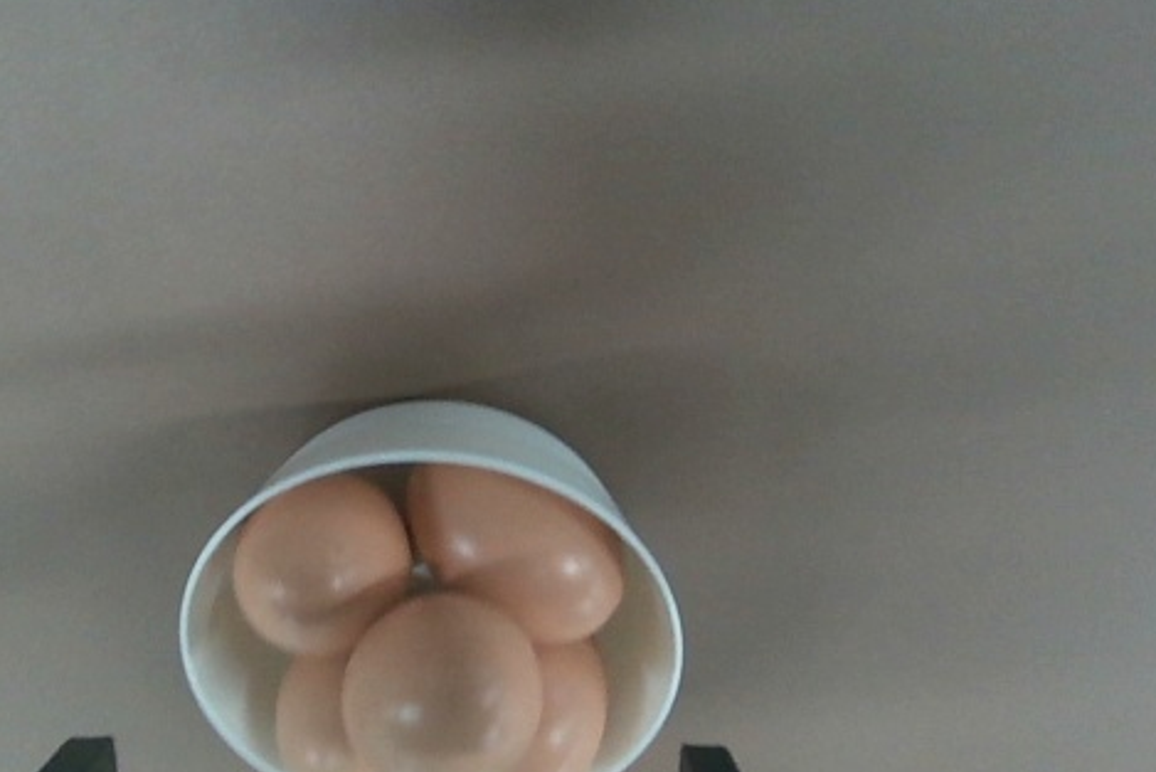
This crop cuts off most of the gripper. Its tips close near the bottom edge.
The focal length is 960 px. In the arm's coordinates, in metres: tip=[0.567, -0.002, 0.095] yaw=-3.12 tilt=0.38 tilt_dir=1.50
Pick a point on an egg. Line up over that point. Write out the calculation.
Egg: pixel (499, 538)
Going straight down, the gripper lands at: (429, 552)
Error right in the image ≈ 0.016 m
Error up in the image ≈ 0.005 m
Image right, in the arm's axes = (cos(yaw), sin(yaw)) = (cos(-3.12), sin(-3.12)) = (-1.000, -0.022)
Image up, in the arm's axes = (-sin(yaw), cos(yaw)) = (0.022, -1.000)
Move = error right · image right + error up · image up = 0.016 · (-1.000, -0.022) + 0.005 · (0.022, -1.000) = (-0.016, -0.005) m
New position = tip + move = (0.567, -0.002) + (-0.016, -0.005) = (0.551, -0.007) m
Distance to move = √((-0.016)² + (-0.005)²) = 0.017 m
Lined up before the move (within 0.02 m)? 0.017 < 0.02, so yes
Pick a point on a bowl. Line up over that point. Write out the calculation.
Bowl: pixel (410, 427)
Going straight down, the gripper lands at: (429, 552)
Error right in the image ≈ -0.006 m
Error up in the image ≈ 0.022 m
Image right, in the arm's axes = (cos(yaw), sin(yaw)) = (cos(-3.12), sin(-3.12)) = (-1.000, -0.022)
Image up, in the arm's axes = (-sin(yaw), cos(yaw)) = (0.022, -1.000)
Move = error right · image right + error up · image up = -0.006 · (-1.000, -0.022) + 0.022 · (0.022, -1.000) = (0.006, -0.022) m
New position = tip + move = (0.567, -0.002) + (0.006, -0.022) = (0.573, -0.024) m
Distance to move = √(0.006² + (-0.022)²) = 0.023 m
Lined up before the move (within 0.02 m)? 0.023 ≥ 0.02, so no
